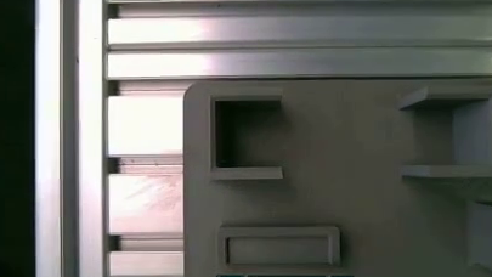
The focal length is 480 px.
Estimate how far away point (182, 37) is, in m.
0.249
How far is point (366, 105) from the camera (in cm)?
24.1
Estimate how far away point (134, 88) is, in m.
0.251
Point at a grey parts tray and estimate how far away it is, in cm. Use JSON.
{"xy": [343, 140], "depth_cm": 24.1}
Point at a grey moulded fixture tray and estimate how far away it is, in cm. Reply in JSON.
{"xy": [458, 118], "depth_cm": 23.3}
